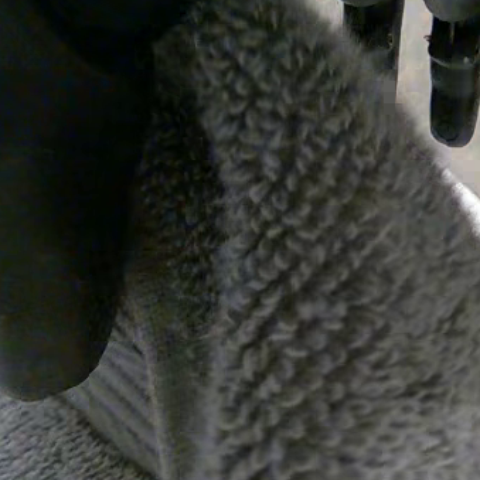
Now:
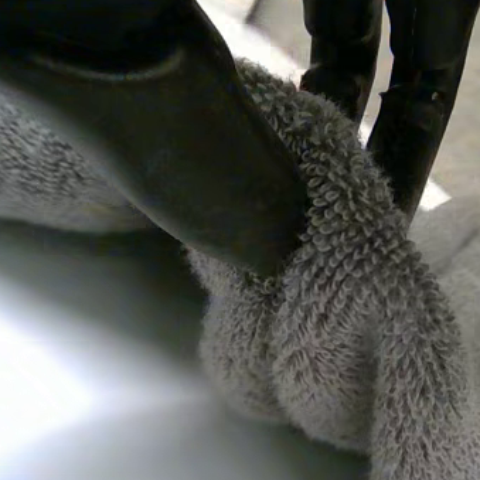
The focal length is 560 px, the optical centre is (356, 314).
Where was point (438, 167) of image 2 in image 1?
[468, 169]
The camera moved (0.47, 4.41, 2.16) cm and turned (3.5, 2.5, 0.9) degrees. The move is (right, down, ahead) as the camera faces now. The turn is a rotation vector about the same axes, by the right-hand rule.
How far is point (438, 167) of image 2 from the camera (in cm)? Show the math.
In image 1: (468, 169)
Lens distortion: small
With the camera's turn undone = (468, 169) rotated by (-3.5, -2.5, -0.9) degrees = (439, 204)
Disparity in y = 204 - 167 = 37 px
Pixels from centre = 204 - 314 = -110 px
Depth = (focal length * move down - pixels from centre * move ahead) / disparity = (560 * 4.41 - (-110) * 2.16) / 37 = (2469.6 - (-237.6)) / 37 = 2707.2 / 37 = 73.2 cm
